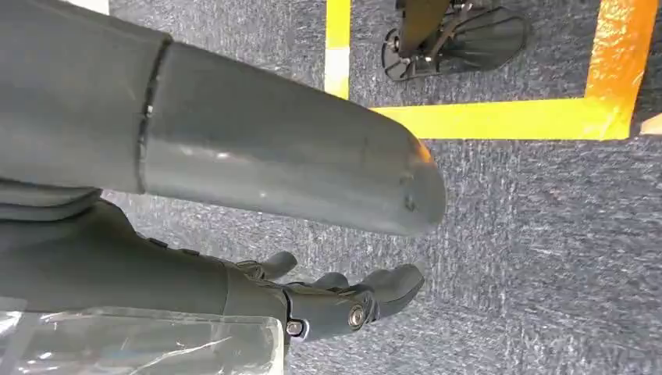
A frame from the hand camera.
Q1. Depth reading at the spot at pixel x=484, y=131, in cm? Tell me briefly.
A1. Close to 55.6 cm.

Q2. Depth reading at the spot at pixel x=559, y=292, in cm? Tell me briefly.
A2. Close to 52.4 cm.

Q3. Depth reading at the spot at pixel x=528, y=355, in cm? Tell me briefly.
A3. Close to 55.8 cm.

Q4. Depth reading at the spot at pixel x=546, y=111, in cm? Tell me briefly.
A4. Close to 50.6 cm.

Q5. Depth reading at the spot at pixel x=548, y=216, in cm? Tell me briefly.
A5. Close to 52.0 cm.

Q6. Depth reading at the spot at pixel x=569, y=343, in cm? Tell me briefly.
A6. Close to 52.5 cm.

